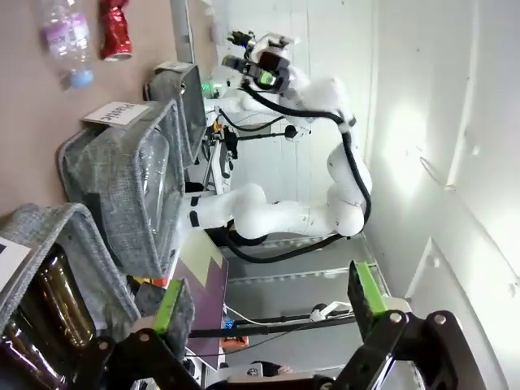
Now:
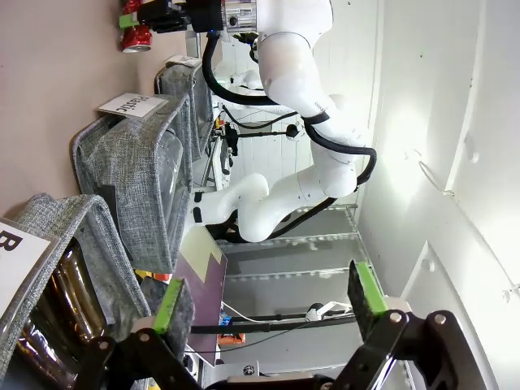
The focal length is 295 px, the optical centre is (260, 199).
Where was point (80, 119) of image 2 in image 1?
[65, 130]
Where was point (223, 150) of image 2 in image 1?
[222, 154]
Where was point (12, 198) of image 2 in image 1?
[0, 209]
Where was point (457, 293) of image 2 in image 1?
[463, 289]
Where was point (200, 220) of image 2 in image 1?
[197, 224]
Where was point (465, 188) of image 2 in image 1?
[467, 183]
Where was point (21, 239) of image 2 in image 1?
[5, 247]
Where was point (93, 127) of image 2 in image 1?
[79, 137]
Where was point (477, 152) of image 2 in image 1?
[477, 145]
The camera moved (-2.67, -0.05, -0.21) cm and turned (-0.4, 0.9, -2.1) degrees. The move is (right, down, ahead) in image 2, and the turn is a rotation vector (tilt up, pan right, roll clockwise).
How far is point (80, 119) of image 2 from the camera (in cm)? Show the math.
Match in image 1: (65, 130)
Lens distortion: too large to triangulate
Depth ≈ 32.4 cm
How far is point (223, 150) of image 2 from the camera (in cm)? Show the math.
Match in image 1: (222, 154)
Lens distortion: small
Corrected for the turn = (222, 154) rotated by (0.4, -0.9, 2.1) degrees = (219, 150)
Shift in x = 219 − 223 = -4 px, too small to triangulate
Depth ≈ 239.0 cm
